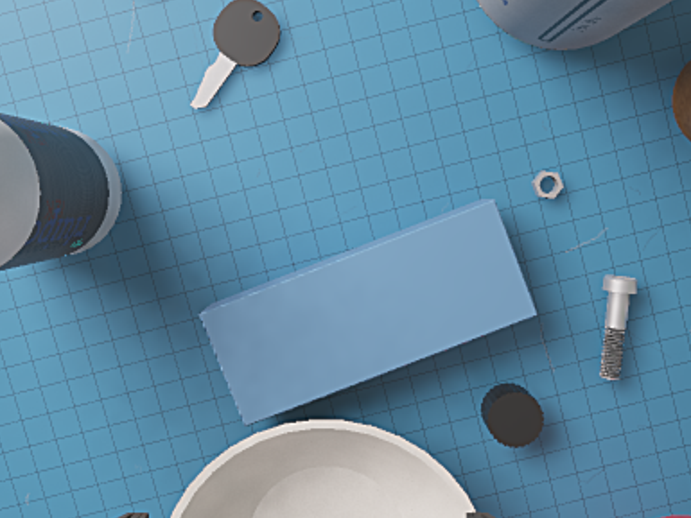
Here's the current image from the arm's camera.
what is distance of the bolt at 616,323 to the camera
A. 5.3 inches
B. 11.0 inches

B.

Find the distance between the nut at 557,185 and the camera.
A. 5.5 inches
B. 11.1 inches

B.

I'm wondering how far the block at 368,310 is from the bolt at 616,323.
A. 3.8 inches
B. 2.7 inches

A.

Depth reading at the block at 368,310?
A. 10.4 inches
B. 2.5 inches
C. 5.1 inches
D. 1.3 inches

A.

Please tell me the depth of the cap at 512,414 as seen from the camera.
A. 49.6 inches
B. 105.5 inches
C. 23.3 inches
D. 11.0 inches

D.

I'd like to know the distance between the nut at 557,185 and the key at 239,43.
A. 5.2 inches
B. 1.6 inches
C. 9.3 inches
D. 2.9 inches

A.

